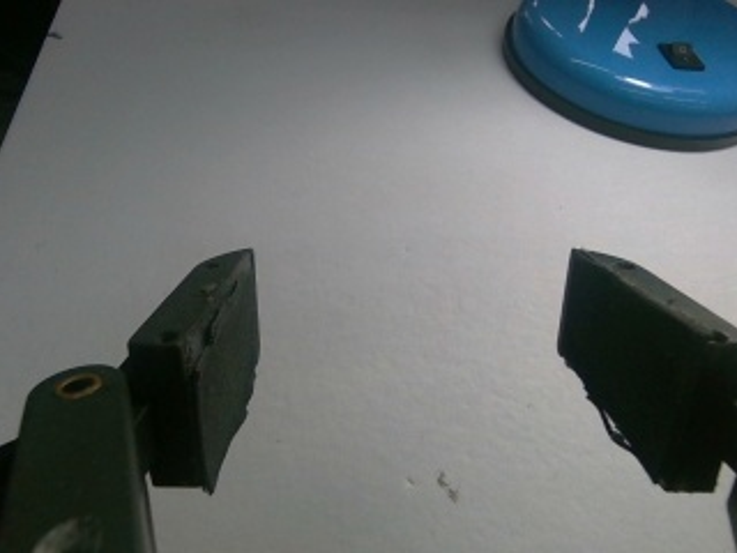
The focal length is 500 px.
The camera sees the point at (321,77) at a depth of 10.0 in.
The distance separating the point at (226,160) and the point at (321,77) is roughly 3.0 in.
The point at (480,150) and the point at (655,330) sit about 6.5 in from each other.
